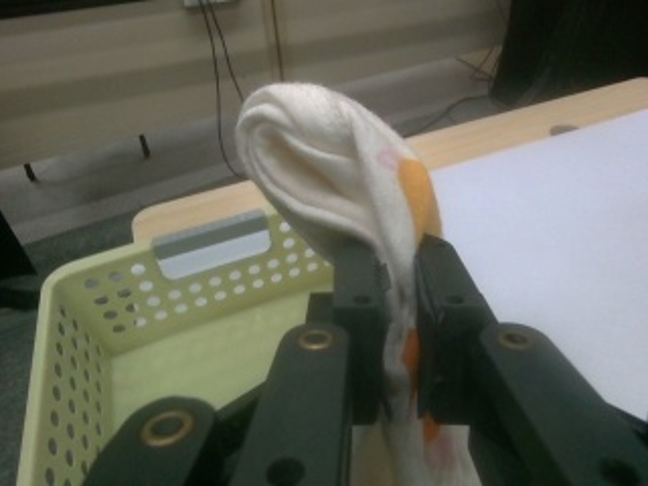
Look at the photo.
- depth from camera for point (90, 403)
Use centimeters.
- About 27.4 centimeters
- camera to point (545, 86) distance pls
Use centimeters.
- About 146.7 centimeters
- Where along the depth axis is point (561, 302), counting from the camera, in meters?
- About 0.346 meters
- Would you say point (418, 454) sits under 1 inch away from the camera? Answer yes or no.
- No
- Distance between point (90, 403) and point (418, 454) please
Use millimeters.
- About 250 millimeters
